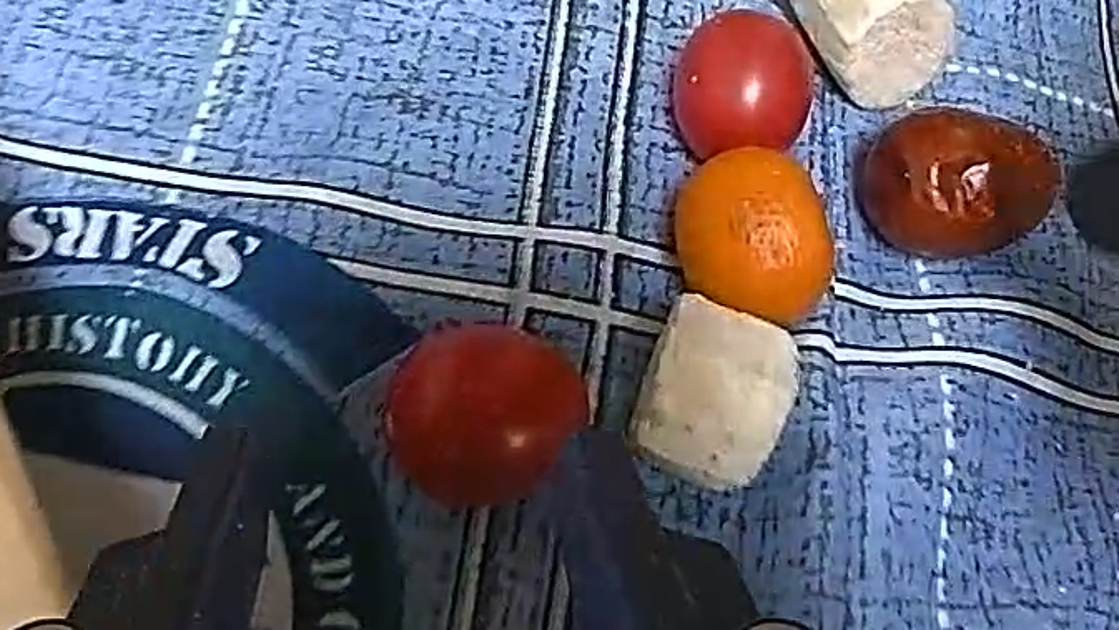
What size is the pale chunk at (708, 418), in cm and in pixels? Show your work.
Real size ≈ 2.8 cm
Edges: (685, 479), (747, 316)
Size in the image = √((747 − 685)² + (479 − 316)²) = 174 px
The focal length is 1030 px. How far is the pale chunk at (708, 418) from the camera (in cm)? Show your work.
Depth = focal length × real size / size in the image = 1030 × 2.8 / 174 = 16.6 cm
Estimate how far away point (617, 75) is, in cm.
21.5
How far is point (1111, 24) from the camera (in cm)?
23.6
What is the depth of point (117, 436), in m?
0.171
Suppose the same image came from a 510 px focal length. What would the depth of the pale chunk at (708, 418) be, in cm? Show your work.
Depth = focal length × real size / size in the image = 510 × 2.8 / 174 = 8.2 cm
